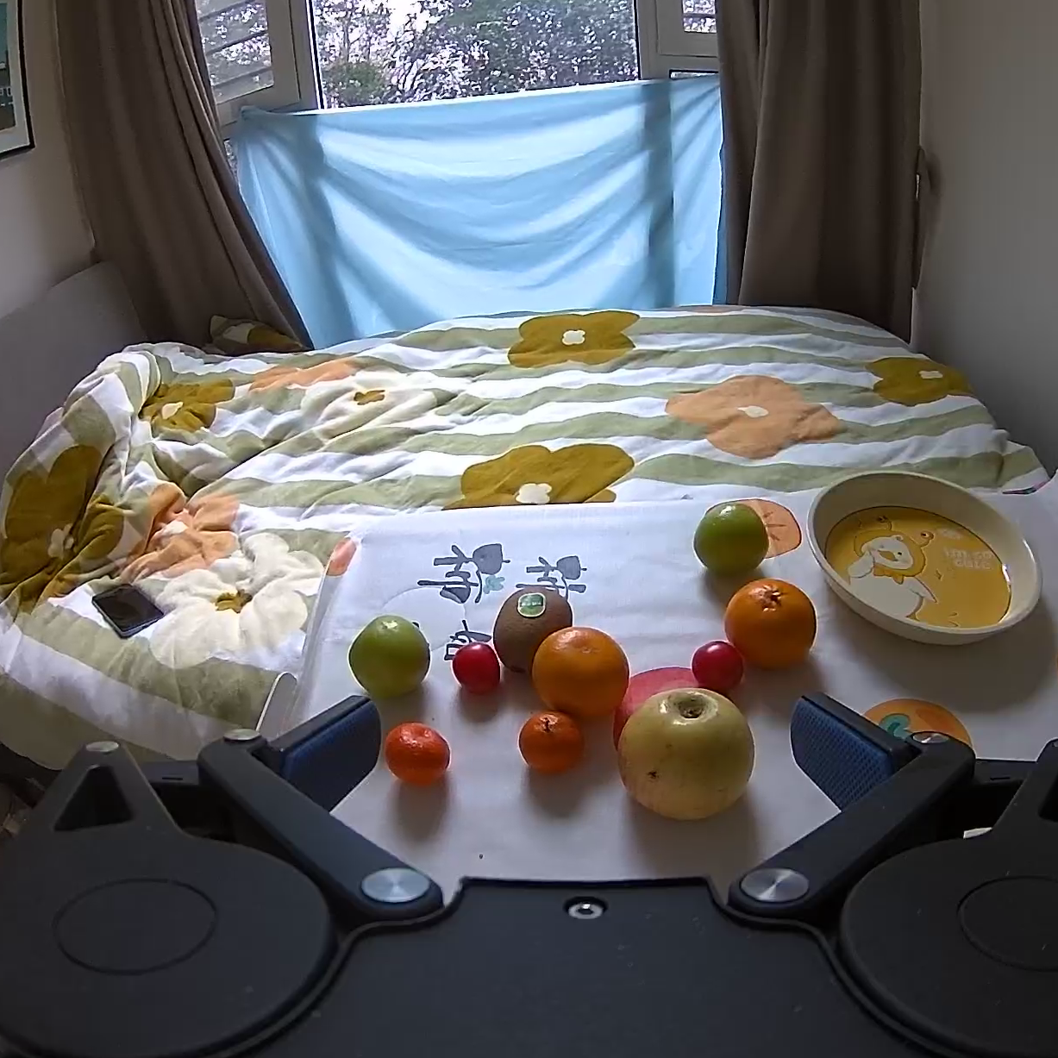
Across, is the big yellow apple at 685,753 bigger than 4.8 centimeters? Yep
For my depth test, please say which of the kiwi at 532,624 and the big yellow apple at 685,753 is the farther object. The kiwi
